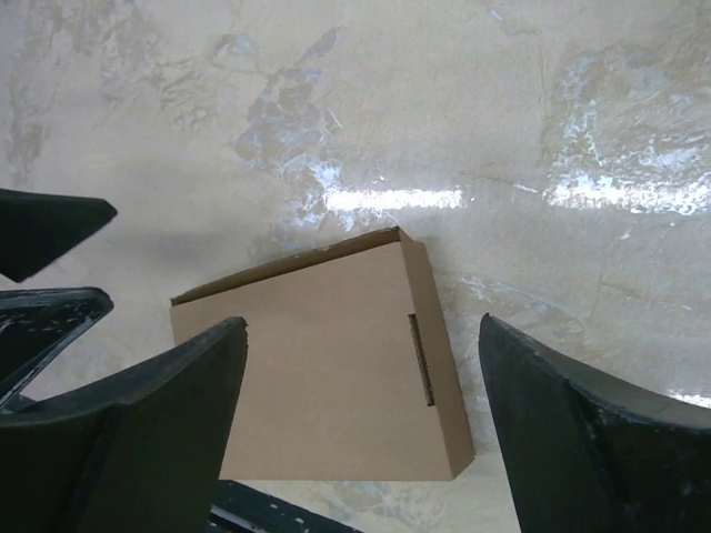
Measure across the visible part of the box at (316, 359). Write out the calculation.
Real size ≈ 14.5 cm
Endpoints: (291, 257), (346, 479)
Size in the image = √((346 - 291)² + (479 - 257)²) = 229 px
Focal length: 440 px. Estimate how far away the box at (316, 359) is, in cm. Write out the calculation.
Distance from the camera = focal length × real size / size in the image = 440 × 14.5 / 229 = 27.9 cm
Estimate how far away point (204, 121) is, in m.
0.35
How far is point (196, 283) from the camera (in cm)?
36.4
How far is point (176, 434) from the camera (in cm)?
9.5
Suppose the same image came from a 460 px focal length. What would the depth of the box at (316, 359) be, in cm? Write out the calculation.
Distance from the camera = focal length × real size / size in the image = 460 × 14.5 / 229 = 29.1 cm
